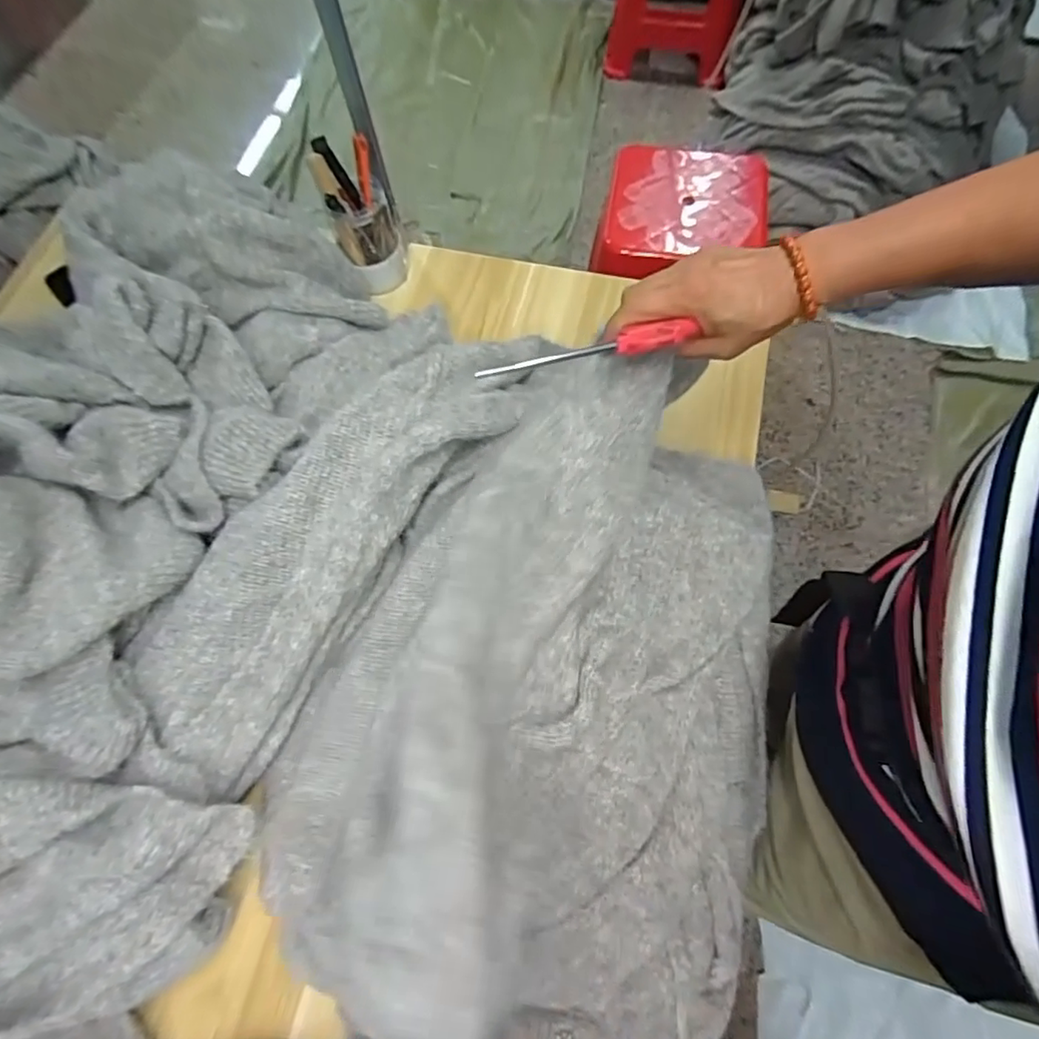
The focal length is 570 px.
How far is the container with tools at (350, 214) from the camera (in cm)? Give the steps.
Opposite edges: (322, 135), (380, 295)
Real size across the line of sight ≈ 20.1 cm
Apparent size = √((380 - 322)² + (295 - 135)²) = 170 px
Depth = focal length × real size / apparent size = 570 × 20.1 / 170 = 67.4 cm
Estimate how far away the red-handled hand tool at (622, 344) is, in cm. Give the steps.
Opposite edges: (474, 375), (700, 326)
Real size across the line of sight ≈ 16.2 cm
Apparent size = √((700 - 474)² + (375 - 326)²) = 231 px
Depth = focal length × real size / apparent size = 570 × 16.2 / 231 = 40.0 cm
